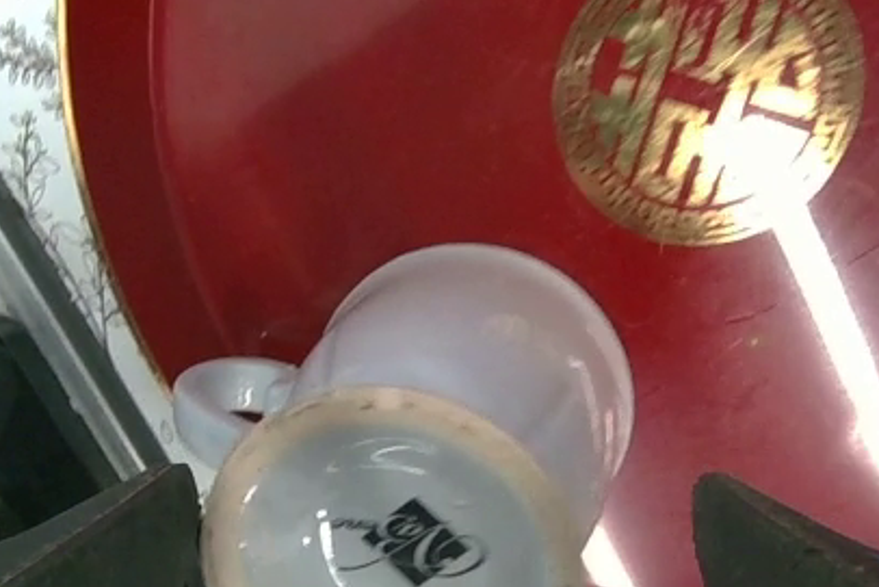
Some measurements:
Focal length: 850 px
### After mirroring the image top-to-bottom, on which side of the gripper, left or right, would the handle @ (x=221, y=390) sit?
left

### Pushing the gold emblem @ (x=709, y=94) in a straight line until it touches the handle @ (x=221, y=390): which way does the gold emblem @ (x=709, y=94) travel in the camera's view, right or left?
left

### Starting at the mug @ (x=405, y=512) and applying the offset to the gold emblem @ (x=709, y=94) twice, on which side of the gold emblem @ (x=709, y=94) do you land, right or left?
right

